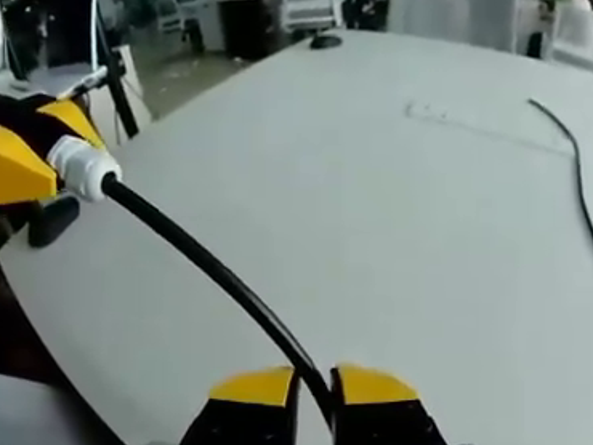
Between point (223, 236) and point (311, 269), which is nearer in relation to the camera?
point (311, 269)

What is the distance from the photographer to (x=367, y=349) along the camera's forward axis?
0.25 meters

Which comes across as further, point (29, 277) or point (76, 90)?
point (76, 90)

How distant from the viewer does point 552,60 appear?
6.207ft

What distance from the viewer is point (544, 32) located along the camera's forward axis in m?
1.94

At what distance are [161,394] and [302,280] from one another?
0.16 meters

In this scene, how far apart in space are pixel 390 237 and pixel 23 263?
483 millimetres

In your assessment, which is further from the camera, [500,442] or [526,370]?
[526,370]

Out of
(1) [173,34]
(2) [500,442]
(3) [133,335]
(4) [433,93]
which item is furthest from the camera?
(1) [173,34]

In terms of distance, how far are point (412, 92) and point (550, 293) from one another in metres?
0.48

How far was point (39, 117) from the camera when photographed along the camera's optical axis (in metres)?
0.12

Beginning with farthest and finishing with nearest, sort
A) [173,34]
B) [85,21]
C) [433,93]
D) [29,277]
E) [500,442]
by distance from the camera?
[173,34]
[433,93]
[85,21]
[29,277]
[500,442]

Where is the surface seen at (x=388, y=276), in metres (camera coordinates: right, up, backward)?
(0.084, -0.049, -0.299)

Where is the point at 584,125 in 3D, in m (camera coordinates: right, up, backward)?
(0.559, 0.180, -0.463)

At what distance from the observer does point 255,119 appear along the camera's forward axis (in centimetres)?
56.9

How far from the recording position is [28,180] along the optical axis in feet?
0.33

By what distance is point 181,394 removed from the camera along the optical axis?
0.23 meters

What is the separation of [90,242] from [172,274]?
5.87 inches

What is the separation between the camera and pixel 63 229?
0.40m

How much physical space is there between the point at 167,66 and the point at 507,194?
423.8 centimetres

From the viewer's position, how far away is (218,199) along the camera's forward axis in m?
0.41

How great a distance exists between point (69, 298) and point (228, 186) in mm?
244

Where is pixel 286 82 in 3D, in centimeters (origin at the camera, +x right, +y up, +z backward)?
(-2.3, 30.5, -69.7)
